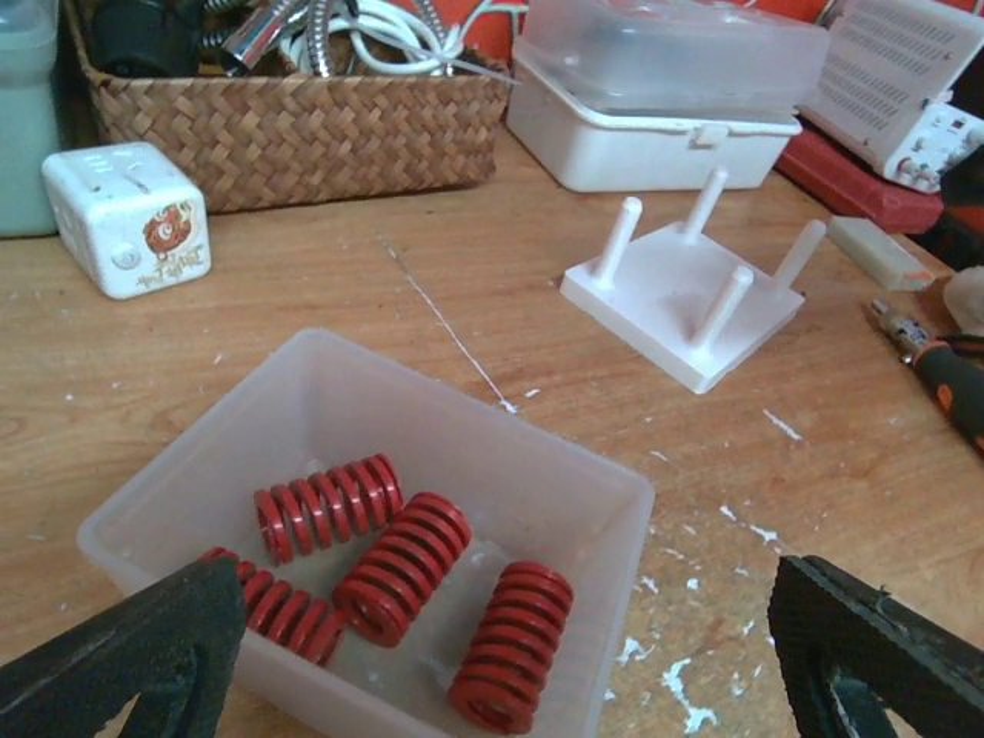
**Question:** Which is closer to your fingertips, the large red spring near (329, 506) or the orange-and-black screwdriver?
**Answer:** The large red spring

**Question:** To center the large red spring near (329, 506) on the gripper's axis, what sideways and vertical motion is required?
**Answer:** Left by 66 mm and down by 69 mm

